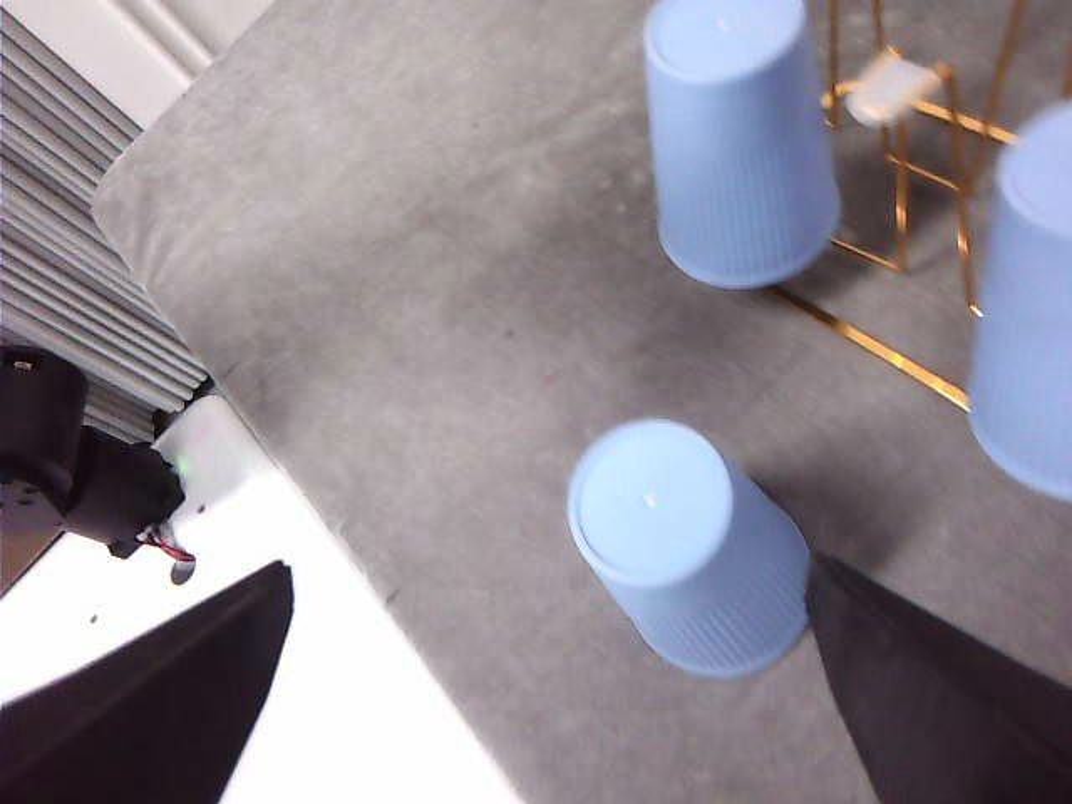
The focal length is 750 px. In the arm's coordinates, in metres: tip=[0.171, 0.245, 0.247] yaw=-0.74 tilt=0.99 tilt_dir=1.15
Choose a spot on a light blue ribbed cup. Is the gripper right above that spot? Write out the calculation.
Light blue ribbed cup: pixel (697, 556)
Going straight down, the gripper lands at: (793, 744)
Error right in the picture ≈ -0.004 m
Error up in the picture ≈ 0.042 m
Picture right, in the arm's axes = (cos(yaw), sin(yaw)) = (cos(-0.74), sin(-0.74)) = (0.738, -0.674)
Picture up, in the arm's axes = (-sin(yaw), cos(yaw)) = (0.674, 0.738)
Move = error right × picture right + error up × picture up = -0.004 × (0.738, -0.674) + 0.042 × (0.674, 0.738) = (0.025, 0.034) m
Goal = tip + move = (0.171, 0.245) + (0.025, 0.034) = (0.196, 0.279) m
Length of the move = √(0.025² + 0.034²) = 0.042 m
Lined up (within 0.02 m)? 0.042 ≥ 0.02, so no
